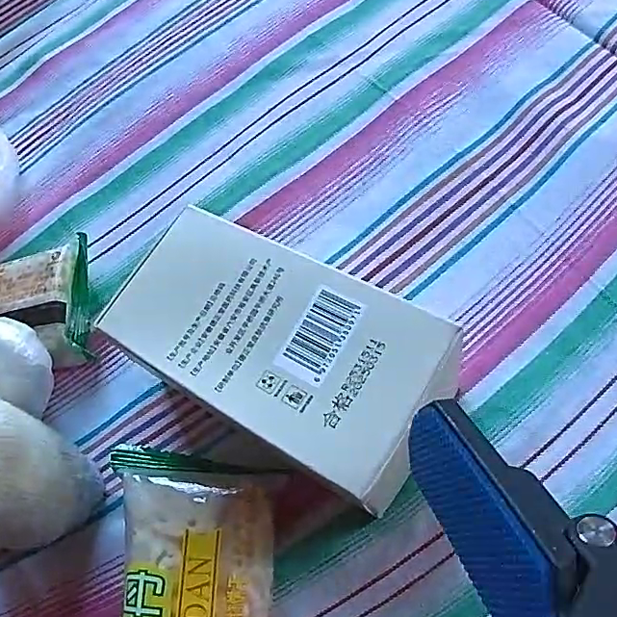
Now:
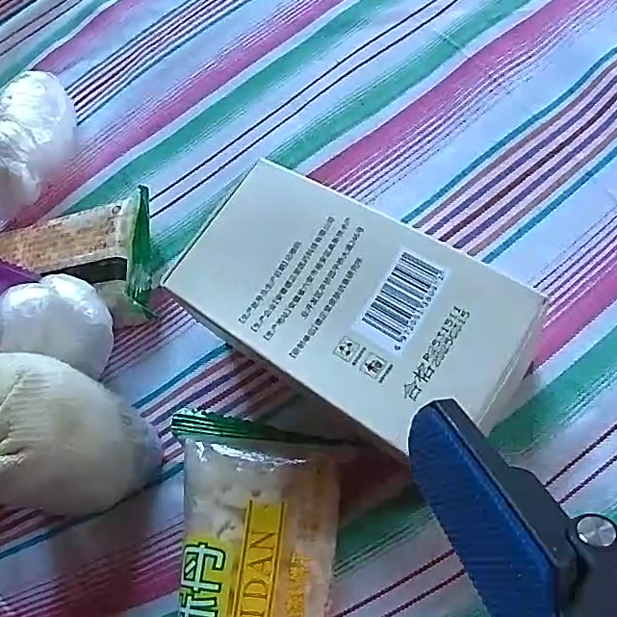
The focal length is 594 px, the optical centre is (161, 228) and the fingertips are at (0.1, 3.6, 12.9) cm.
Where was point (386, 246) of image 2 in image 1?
[305, 285]
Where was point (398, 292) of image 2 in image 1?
[317, 327]
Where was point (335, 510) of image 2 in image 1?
[270, 537]
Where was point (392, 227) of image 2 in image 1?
[312, 267]
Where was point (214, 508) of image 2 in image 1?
[152, 538]
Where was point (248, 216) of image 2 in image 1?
[175, 260]
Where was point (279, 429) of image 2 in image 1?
[214, 462]
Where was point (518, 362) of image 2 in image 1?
[432, 391]
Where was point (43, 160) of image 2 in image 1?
out of view
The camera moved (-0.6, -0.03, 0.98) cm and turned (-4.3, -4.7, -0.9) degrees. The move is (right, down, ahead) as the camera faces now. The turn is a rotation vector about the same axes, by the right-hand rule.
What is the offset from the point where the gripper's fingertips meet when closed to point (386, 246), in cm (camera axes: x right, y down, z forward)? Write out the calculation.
Same point in image 1: (305, 285)
Lens distortion: too large to triangulate
Estimated depth ≈ 14.5 cm
Right of the camera ≈ 5.8 cm
Down from the camera ≈ 0.5 cm
Offset = (right, down, depth) − fingertips = (5.8, 0.5, 14.5) − (0.1, 3.6, 12.9) = (5.7, -3.1, 1.6) cm
Between the fingers? no
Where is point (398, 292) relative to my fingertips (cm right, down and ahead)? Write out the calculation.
Same point in image 1: (317, 327)
Lens distortion: too large to triangulate
Estimated depth ≈ 13.8 cm
Right of the camera ≈ 5.9 cm
Down from the camera ≈ 1.6 cm
Offset = (right, down, depth) − fingertips = (5.9, 1.6, 13.8) − (0.1, 3.6, 12.9) = (5.8, -2.0, 0.9) cm
Between the fingers? no
